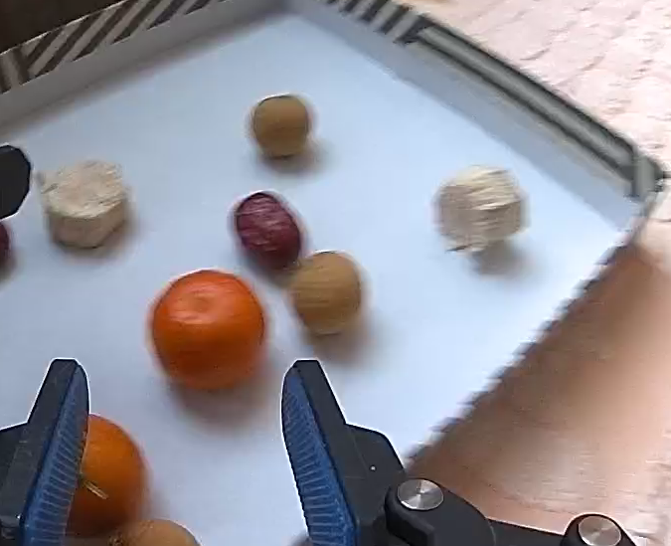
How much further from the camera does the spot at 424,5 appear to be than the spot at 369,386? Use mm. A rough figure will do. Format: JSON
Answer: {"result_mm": 150}
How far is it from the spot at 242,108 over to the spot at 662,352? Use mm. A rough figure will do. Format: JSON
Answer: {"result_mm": 195}
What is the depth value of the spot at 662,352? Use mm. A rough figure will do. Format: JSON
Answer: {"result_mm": 196}
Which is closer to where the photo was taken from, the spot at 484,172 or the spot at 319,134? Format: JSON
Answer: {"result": "spot at 484,172"}
